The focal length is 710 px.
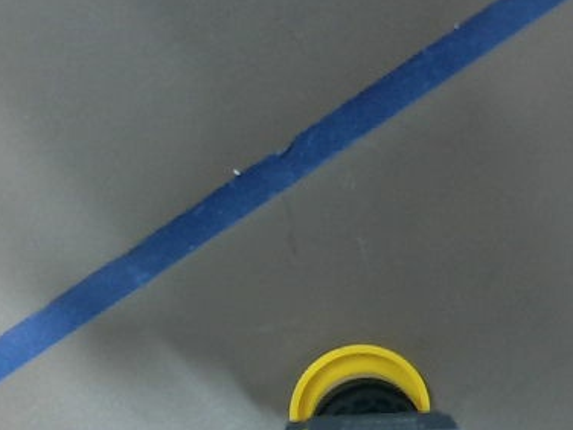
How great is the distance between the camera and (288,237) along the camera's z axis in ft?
0.651

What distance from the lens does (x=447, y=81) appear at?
0.192 m

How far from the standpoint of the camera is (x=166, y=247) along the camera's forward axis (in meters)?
0.199

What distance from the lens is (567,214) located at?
0.643 ft

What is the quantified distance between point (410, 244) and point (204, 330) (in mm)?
63

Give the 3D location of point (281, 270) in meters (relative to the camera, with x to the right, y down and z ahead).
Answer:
(-0.001, 0.016, 0.200)

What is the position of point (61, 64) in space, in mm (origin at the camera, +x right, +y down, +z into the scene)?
(-58, -39, 193)

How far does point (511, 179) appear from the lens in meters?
0.195

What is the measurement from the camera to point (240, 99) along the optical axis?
0.635 ft

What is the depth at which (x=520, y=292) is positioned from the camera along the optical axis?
7.84 inches

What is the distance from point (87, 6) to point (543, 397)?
0.546 feet

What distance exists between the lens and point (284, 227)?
0.650 feet

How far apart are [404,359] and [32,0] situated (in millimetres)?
137

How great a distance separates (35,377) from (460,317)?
12.2 cm

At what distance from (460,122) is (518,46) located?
0.083 feet

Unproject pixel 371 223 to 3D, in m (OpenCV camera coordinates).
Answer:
(0.024, 0.002, 0.197)

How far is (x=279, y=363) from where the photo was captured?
0.667 ft
